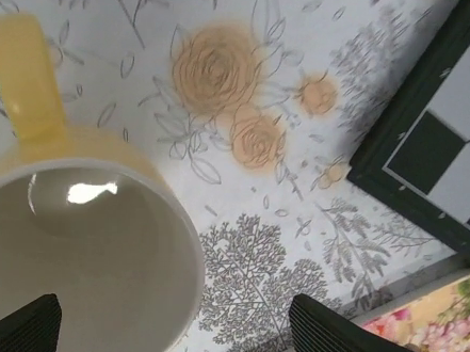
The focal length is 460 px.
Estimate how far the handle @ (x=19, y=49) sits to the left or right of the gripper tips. 4.1 cm to the left
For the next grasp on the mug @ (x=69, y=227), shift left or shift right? Left
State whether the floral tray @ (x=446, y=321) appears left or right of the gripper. Right
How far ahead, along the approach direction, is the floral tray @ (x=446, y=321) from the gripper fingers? 8.0 cm
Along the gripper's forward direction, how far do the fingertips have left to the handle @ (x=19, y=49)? 3.4 cm
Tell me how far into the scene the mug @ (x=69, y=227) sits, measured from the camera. 22.9 cm
